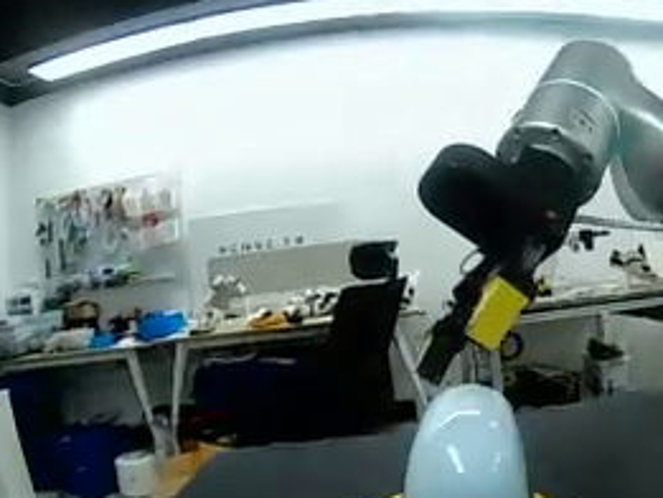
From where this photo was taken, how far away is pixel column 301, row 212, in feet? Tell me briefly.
About 10.5 ft.
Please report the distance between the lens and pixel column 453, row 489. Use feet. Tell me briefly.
I'd say 0.3 ft.
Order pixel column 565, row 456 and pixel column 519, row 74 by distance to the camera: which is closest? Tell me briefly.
Pixel column 565, row 456 is closer to the camera.
